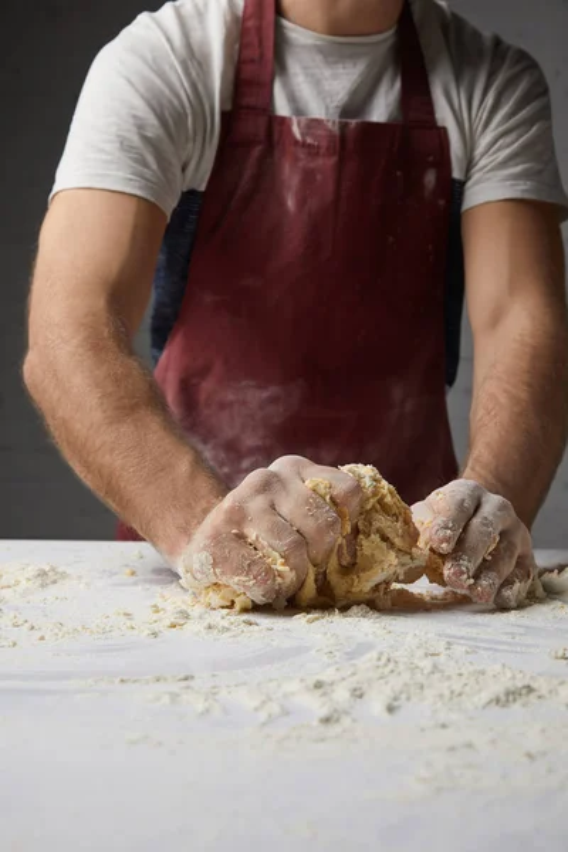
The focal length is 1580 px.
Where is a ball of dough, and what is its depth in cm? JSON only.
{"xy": [371, 558], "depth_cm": 122.2}
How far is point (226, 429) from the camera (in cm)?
167.9
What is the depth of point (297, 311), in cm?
165.5
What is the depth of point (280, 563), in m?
1.19
